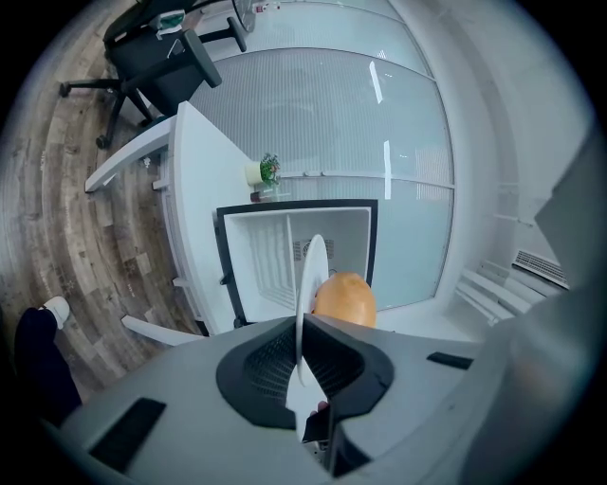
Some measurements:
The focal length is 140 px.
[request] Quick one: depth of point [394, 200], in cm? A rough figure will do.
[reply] 84 cm
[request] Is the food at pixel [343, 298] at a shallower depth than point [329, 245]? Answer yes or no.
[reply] yes
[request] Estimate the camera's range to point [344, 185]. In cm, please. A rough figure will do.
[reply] 80 cm
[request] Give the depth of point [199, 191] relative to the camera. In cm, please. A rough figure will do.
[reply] 30 cm
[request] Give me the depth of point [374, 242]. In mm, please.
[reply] 389 mm
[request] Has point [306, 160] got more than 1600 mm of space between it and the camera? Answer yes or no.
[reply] no
